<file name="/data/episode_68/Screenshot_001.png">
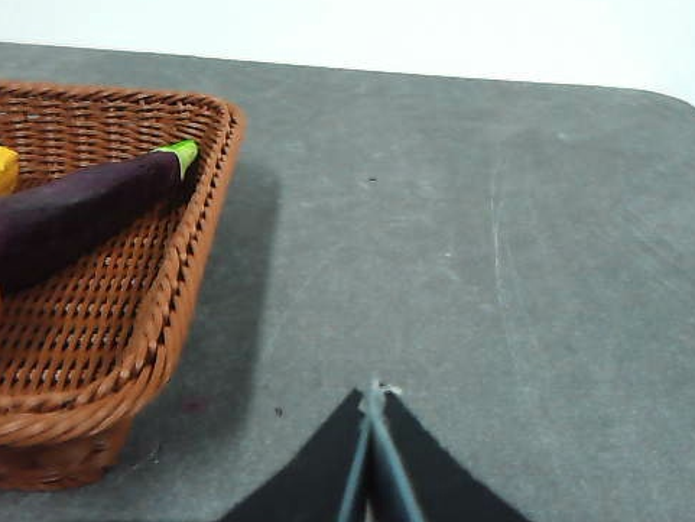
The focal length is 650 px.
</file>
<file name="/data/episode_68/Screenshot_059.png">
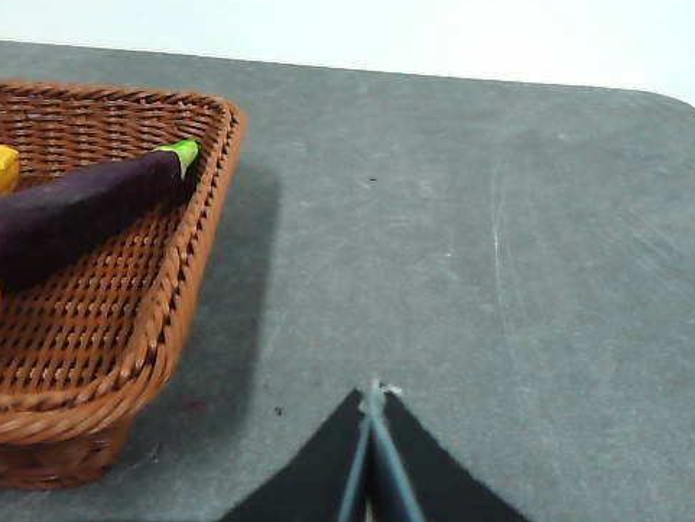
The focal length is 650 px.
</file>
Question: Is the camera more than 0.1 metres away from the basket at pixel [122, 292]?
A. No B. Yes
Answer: B

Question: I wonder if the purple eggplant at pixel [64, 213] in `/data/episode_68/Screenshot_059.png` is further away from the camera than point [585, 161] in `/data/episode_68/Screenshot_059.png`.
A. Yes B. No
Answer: B

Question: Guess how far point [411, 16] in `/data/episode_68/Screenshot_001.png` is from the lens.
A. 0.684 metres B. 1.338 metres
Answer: A

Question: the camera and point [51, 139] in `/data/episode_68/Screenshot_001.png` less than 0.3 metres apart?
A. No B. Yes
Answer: A

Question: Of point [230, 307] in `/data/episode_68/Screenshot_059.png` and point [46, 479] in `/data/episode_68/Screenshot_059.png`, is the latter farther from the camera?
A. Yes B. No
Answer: B

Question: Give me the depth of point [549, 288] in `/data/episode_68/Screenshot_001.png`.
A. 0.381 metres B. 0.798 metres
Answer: A

